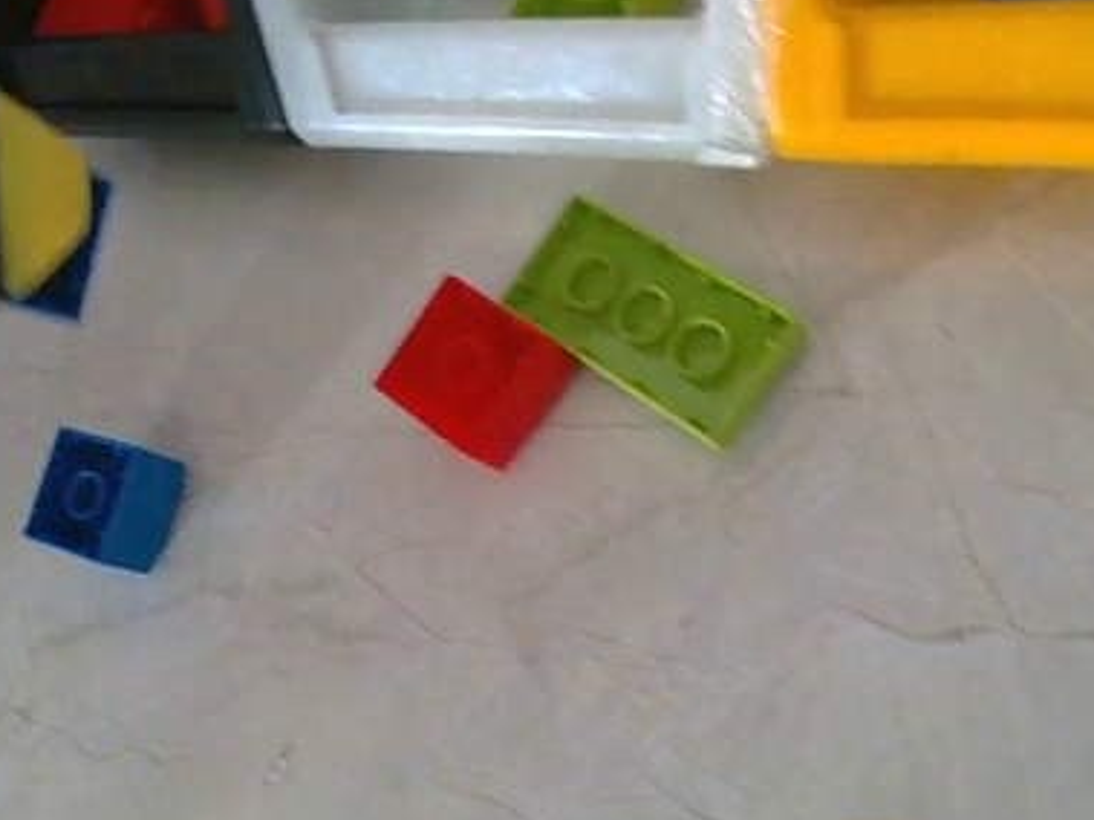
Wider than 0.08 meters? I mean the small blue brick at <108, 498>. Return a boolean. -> false
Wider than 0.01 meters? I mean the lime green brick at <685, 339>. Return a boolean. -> true
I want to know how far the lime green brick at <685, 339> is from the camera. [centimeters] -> It's roughly 24.4 centimeters from the lens.
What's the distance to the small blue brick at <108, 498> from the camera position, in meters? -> The depth is 0.295 meters.
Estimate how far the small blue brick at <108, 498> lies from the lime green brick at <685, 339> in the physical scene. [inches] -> It comes to 6.1 inches.
